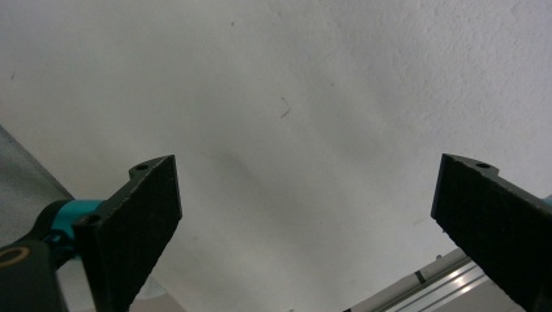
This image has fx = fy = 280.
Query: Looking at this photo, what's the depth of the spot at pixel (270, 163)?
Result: 12.6 centimetres
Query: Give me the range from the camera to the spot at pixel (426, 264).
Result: 14.4 centimetres
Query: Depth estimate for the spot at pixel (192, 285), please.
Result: 13.9 centimetres
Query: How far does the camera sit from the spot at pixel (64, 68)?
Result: 11.1 centimetres
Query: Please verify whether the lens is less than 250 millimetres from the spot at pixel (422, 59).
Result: yep
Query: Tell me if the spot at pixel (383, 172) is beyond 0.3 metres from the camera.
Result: nope
